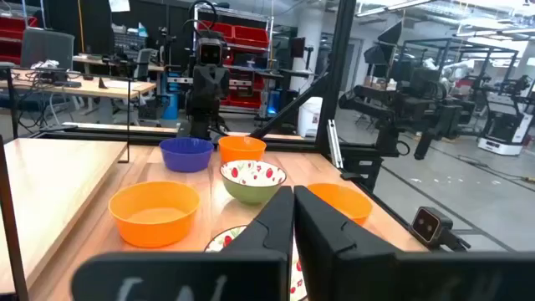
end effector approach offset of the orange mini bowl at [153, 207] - 282 millimetres.
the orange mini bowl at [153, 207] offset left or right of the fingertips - Left 199 millimetres.
